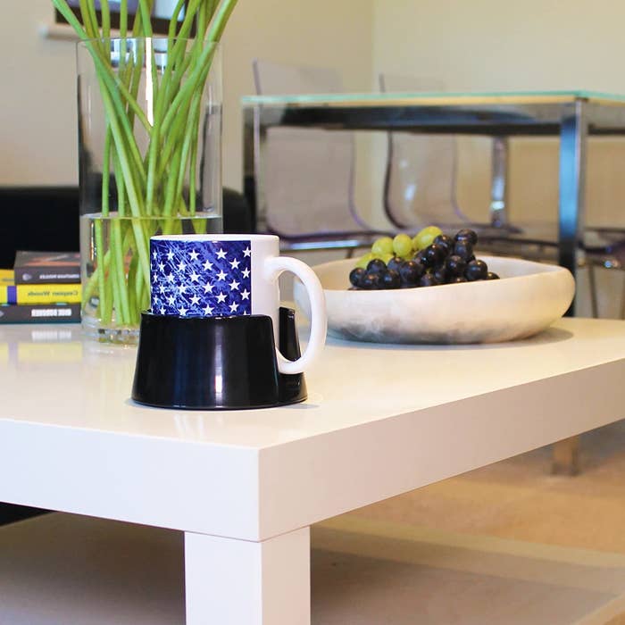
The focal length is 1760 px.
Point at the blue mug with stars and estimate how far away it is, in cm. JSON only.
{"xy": [230, 282], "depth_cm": 122.4}
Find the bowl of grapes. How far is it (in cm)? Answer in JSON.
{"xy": [438, 293], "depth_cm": 153.1}
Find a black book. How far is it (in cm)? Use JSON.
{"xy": [46, 267], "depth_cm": 177.1}
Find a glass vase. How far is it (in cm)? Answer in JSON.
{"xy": [141, 166], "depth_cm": 153.2}
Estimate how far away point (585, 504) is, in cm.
249.5
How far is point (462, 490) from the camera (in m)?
2.62
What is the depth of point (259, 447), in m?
1.09
